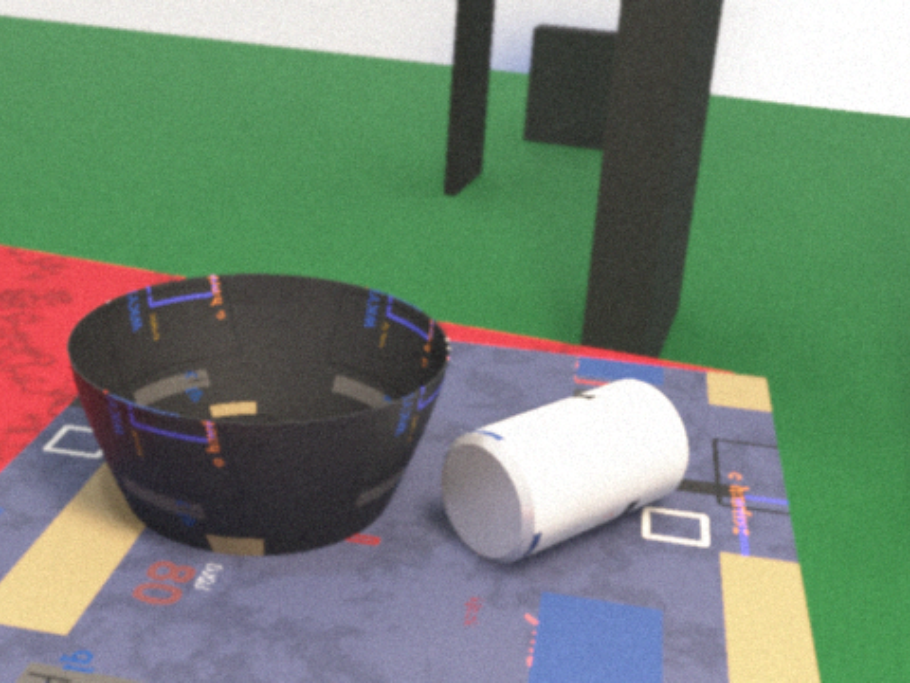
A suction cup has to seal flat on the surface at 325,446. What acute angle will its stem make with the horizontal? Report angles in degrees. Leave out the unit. 13
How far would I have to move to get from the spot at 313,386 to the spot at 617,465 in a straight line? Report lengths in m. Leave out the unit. 0.20
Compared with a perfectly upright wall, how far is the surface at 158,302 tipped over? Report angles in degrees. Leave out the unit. 11
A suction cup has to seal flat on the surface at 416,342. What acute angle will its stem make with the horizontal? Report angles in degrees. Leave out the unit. 13
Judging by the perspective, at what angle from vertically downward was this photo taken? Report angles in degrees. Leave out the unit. 67
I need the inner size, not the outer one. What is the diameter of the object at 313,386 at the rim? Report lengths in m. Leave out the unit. 0.20
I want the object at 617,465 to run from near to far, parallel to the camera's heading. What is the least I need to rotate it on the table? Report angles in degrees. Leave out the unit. 46
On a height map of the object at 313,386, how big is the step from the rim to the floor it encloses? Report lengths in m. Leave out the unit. 0.08
